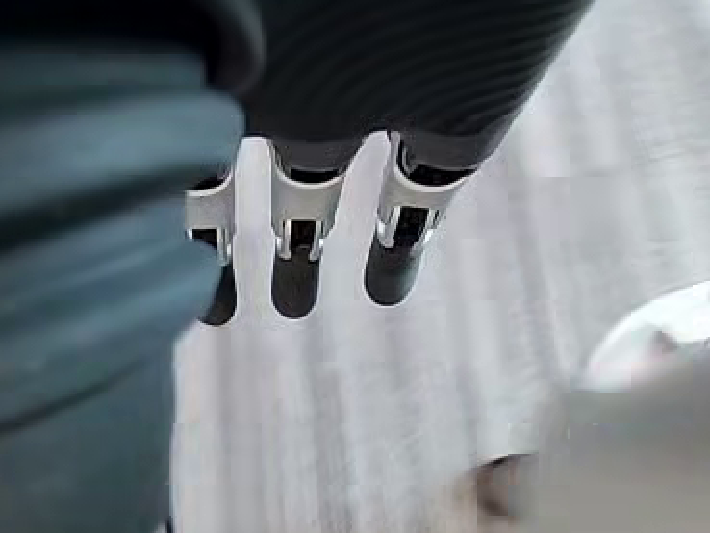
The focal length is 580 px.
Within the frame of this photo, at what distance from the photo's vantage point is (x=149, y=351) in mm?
59

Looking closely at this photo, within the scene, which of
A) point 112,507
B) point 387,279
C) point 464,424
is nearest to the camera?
point 112,507

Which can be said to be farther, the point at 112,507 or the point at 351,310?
the point at 351,310

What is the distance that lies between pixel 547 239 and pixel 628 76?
16.6cm

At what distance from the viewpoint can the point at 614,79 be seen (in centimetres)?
62.4

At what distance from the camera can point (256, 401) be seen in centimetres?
60.1

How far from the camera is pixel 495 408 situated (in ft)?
1.831

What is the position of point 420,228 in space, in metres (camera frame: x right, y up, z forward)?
(0.017, 0.009, 0.163)

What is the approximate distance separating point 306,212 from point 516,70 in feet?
0.265

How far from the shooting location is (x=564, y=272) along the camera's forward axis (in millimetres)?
582

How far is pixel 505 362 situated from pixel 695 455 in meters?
0.443

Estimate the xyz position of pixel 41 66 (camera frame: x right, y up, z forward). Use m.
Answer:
(-0.025, 0.016, 0.045)

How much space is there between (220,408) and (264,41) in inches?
22.99

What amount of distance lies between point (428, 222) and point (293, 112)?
0.082 m

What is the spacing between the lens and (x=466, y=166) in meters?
0.131

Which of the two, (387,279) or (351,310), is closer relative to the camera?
(387,279)

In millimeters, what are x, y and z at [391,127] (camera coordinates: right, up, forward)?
(5, 21, 99)

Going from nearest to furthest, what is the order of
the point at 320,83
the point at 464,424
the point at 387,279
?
the point at 320,83
the point at 387,279
the point at 464,424

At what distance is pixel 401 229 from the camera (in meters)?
0.162

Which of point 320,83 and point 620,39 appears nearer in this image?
point 320,83

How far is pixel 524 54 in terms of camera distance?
0.089 metres

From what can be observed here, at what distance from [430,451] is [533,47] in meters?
0.514

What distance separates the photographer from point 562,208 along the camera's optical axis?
1.966ft
